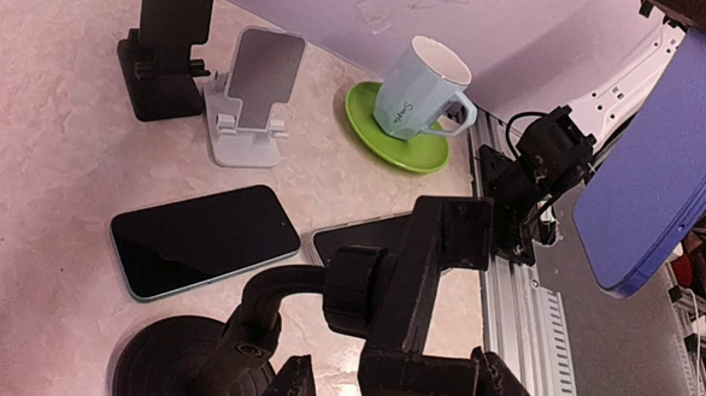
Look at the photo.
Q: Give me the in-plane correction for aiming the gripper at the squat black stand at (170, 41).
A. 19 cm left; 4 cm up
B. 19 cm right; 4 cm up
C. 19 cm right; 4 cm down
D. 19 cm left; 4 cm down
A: A
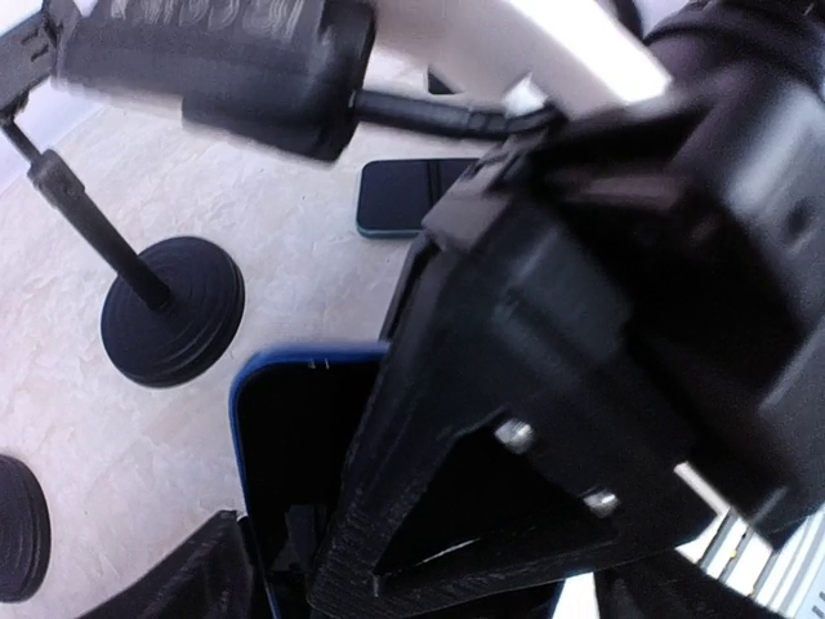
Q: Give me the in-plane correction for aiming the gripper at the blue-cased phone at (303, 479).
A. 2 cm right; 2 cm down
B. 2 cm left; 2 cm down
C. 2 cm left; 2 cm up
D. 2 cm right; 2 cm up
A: C
